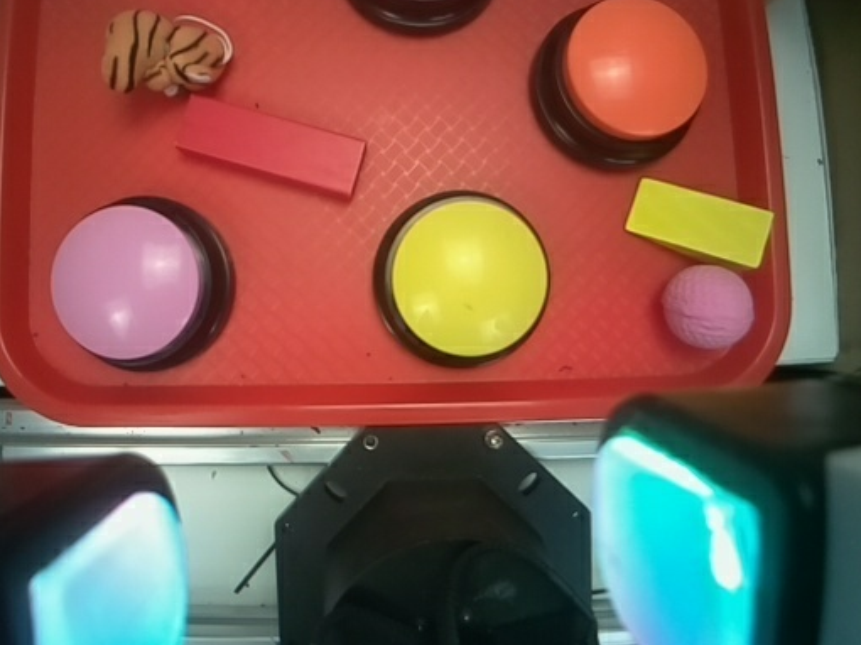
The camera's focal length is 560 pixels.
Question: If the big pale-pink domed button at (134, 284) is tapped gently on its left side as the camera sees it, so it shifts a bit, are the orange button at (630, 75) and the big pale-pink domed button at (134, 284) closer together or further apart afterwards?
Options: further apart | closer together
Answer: closer together

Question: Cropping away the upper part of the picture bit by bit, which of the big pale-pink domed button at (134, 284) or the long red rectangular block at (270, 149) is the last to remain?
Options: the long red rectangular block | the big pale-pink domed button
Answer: the big pale-pink domed button

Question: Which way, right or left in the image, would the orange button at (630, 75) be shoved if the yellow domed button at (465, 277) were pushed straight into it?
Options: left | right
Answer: right

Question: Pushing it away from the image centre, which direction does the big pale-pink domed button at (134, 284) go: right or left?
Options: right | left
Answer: left

